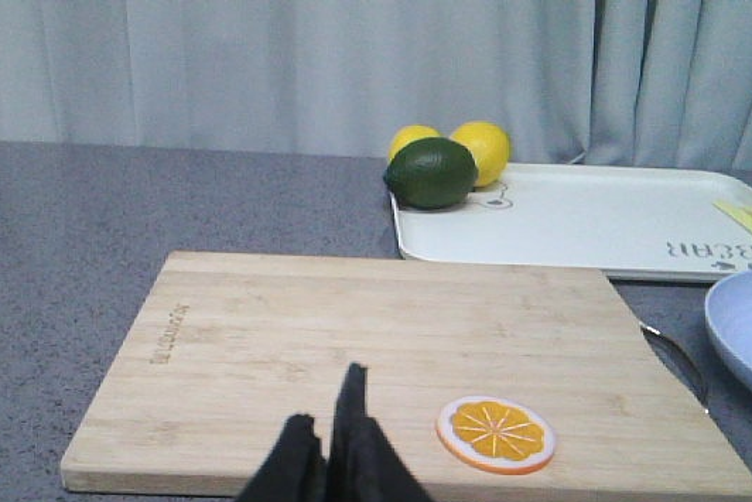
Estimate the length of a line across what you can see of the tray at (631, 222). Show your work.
True size ~ 32.9 cm
Edge pixels: (392, 214), (743, 228)
Size in pixels = sqrt((743 - 392)**2 + (228 - 214)**2) = 351 px
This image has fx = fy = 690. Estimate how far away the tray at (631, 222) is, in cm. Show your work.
Distance from the camera = focal length * true size / size in pixels = 690 * 32.9 / 351 = 64.7 cm
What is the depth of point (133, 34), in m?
0.755
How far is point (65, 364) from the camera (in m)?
0.423
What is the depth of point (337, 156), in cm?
82.6
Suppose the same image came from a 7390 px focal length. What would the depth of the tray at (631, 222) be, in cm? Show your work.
Distance from the camera = focal length * true size / size in pixels = 7390 * 32.9 / 351 = 692.7 cm
